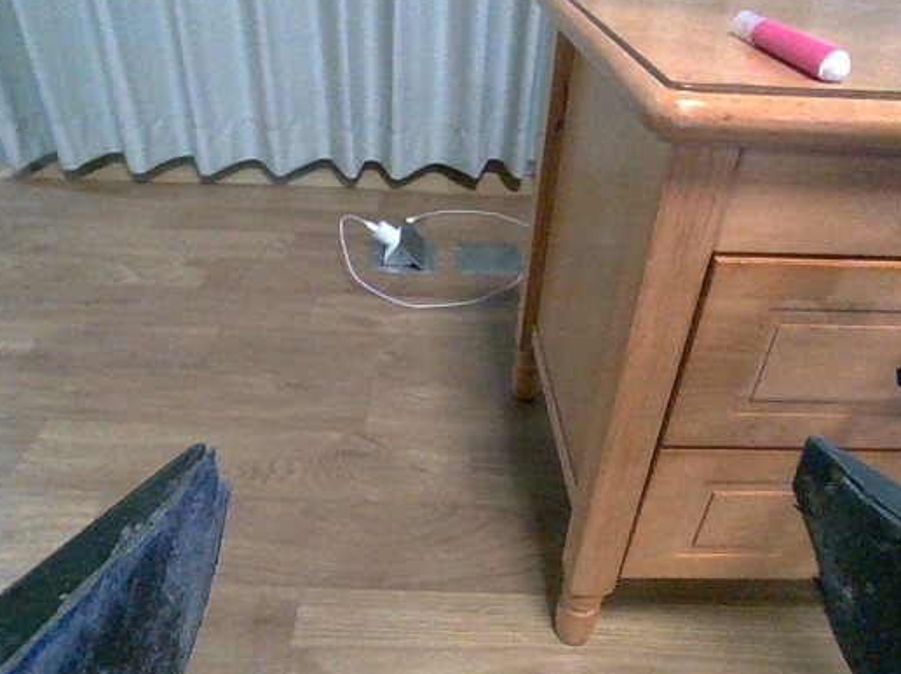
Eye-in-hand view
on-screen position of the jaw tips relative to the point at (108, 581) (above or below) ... above
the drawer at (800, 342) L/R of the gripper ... right
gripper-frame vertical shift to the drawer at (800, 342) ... 0.156 metres down
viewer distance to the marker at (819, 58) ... 0.356 metres
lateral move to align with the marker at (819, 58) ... 0.190 metres right
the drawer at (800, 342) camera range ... 0.438 metres
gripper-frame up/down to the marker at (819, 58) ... 0.012 metres up
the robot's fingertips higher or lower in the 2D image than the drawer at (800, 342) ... lower
